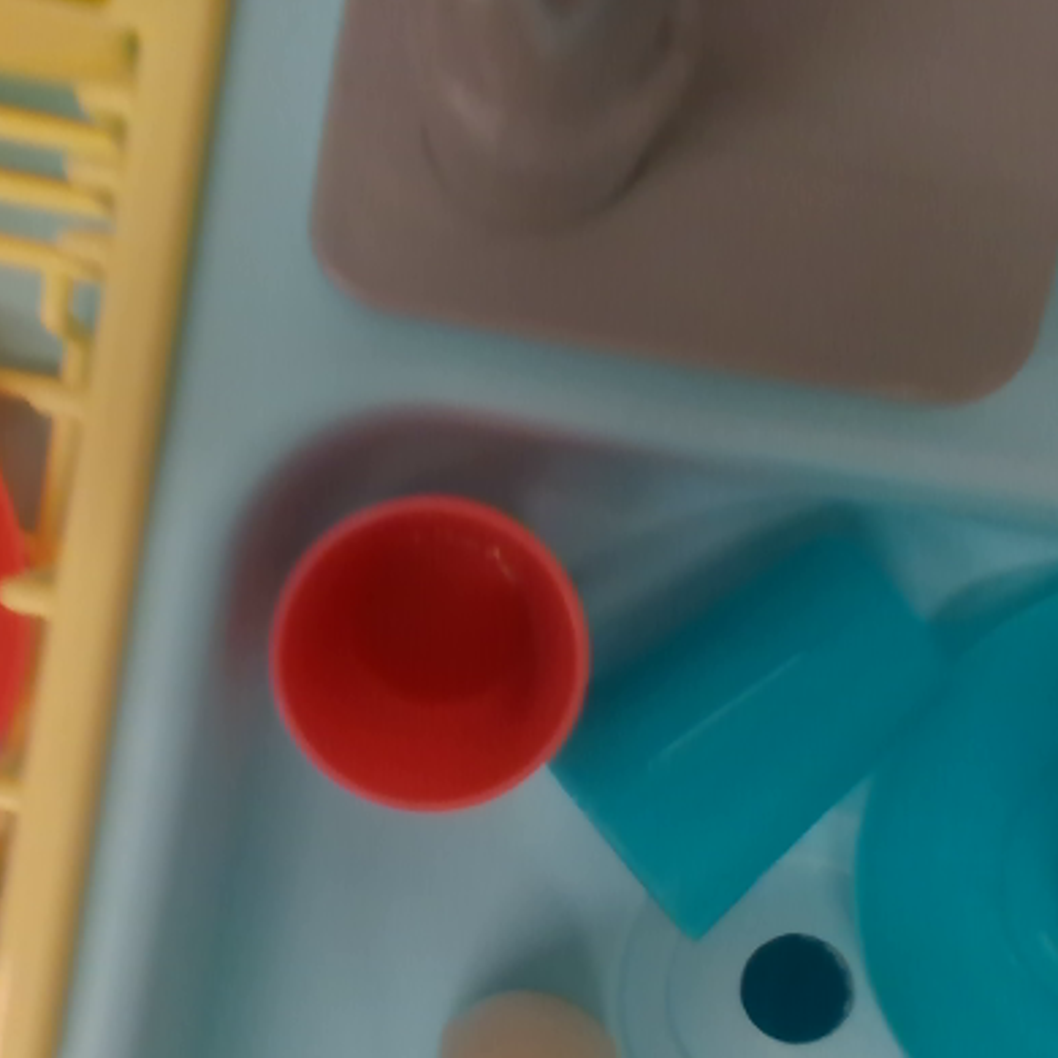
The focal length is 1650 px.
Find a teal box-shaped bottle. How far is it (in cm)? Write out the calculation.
Location: (741, 720)
Opposite edges: (610, 844), (893, 579)
Span in pixels = sqrt((893 - 610)**2 + (844 - 579)**2) = 388 px
True span ~ 5.7 cm
Depth = focal length * true span / span in pixels = 1650 * 5.7 / 388 = 24.2 cm
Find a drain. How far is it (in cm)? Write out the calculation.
Location: (796, 988)
Opposite edges: (741, 988), (850, 988)
Span in pixels = 850 - 741 = 109 px
True span ~ 1.8 cm
Depth = focal length * true span / span in pixels = 1650 * 1.8 / 109 = 27.2 cm
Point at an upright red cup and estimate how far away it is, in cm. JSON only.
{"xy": [429, 652], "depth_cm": 26.8}
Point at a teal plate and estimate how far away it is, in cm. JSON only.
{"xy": [1007, 891], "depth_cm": 26.1}
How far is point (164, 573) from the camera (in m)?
0.207
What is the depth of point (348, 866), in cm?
27.3
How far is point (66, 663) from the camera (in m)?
0.203
